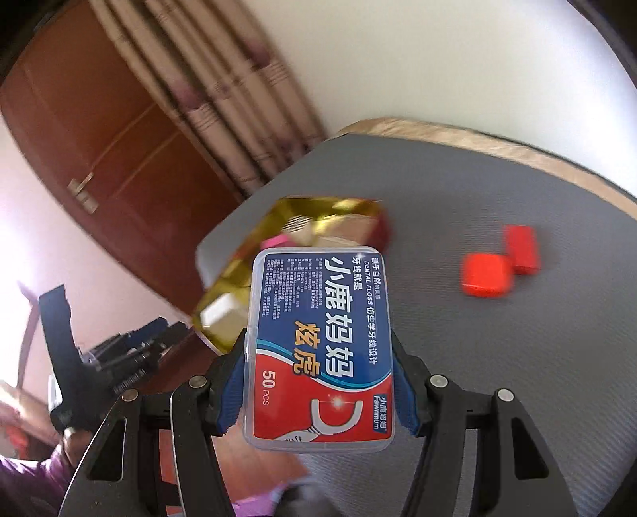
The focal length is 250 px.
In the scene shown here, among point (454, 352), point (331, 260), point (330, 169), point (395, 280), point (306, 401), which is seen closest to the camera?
point (306, 401)

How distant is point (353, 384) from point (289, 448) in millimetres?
37

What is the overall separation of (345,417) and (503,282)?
8.12 inches

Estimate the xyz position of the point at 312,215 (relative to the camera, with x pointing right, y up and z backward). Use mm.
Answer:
(-9, 81, -392)

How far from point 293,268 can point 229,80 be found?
88.0 cm

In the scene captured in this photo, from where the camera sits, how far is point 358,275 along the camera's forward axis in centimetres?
11.1

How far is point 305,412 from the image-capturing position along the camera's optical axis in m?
0.082

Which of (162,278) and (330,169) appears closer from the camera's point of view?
(330,169)

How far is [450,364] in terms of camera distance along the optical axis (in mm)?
178

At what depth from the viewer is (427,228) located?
11.52 inches

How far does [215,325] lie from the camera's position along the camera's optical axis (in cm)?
31.3

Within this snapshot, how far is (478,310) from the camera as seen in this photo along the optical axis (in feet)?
0.640

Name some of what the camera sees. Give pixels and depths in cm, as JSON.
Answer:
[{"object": "floss box", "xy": [323, 350], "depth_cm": 9.3}, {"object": "table", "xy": [498, 358], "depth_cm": 15.7}]

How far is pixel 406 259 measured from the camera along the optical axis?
27.8cm

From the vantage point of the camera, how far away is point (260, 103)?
73.4 cm

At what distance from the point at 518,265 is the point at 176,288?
47.51 inches

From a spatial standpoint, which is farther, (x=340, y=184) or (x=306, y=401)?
(x=340, y=184)

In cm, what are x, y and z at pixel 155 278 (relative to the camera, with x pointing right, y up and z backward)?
(-73.6, -5.7, -94.5)
